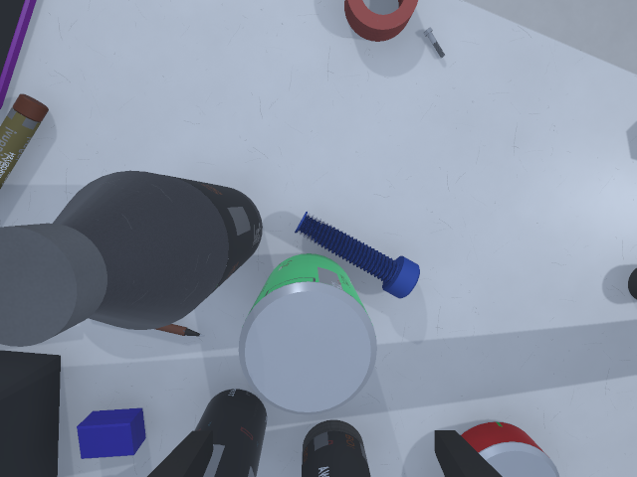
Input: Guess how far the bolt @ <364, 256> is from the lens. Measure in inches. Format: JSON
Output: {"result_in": 10.5}
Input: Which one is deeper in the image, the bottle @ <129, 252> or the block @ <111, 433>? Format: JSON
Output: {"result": "block"}
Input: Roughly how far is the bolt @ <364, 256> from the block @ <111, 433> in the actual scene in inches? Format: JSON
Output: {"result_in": 9.6}
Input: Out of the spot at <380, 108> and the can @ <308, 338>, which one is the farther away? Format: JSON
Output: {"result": "spot at <380, 108>"}
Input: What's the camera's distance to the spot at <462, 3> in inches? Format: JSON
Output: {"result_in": 10.7}
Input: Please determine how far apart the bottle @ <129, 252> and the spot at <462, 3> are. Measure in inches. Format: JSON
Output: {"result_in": 11.8}
